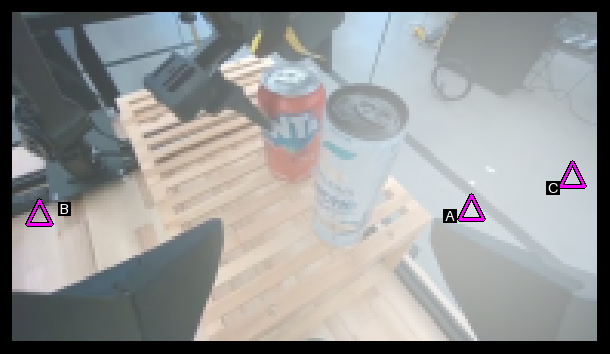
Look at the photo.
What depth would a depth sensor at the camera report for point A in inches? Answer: about 59.6 in
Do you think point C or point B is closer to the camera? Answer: point B
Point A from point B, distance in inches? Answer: about 65.8 in
